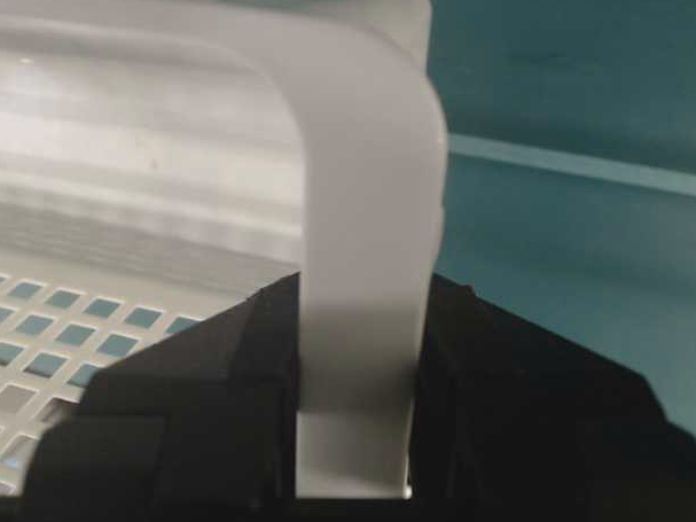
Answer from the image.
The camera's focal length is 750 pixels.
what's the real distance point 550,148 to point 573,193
~3.3 centimeters
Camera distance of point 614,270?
~48.8 centimeters
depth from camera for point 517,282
~51.1 centimeters
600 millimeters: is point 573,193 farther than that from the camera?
nope
